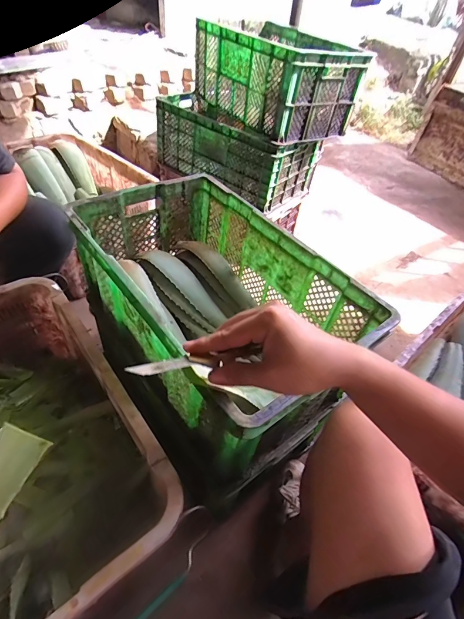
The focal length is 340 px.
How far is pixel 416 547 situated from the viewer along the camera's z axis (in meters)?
0.453

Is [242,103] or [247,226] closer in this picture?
[247,226]

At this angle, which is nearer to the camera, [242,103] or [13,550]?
[13,550]

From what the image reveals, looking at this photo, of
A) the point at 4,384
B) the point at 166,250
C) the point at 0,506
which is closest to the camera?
the point at 0,506

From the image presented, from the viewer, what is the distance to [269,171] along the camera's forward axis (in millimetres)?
1335

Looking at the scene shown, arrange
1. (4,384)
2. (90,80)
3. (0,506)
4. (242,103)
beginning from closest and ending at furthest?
1. (0,506)
2. (4,384)
3. (242,103)
4. (90,80)

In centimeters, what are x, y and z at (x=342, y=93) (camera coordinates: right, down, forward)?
(41.1, -80.6, 128.2)

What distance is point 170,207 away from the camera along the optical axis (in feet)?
3.125

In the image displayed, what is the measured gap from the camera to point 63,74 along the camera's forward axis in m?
1.901

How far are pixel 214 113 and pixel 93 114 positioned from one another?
2.840ft

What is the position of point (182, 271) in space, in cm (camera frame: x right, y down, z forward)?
(-13.4, -10.3, 93.4)

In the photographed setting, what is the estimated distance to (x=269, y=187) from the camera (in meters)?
1.386

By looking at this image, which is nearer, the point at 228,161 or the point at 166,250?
the point at 166,250

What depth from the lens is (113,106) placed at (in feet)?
6.912

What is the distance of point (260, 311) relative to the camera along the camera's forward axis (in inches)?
12.20

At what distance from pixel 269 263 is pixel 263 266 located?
0.026m

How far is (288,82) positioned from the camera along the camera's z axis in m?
1.120

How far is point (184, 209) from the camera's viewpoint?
98.7cm

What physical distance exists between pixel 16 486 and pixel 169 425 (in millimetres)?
465

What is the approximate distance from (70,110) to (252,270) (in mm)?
1786

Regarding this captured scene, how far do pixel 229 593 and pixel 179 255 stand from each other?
898mm

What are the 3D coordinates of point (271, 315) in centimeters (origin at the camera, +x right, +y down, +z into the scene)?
(3.5, 0.5, 29.9)

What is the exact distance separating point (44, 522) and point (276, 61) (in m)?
1.383
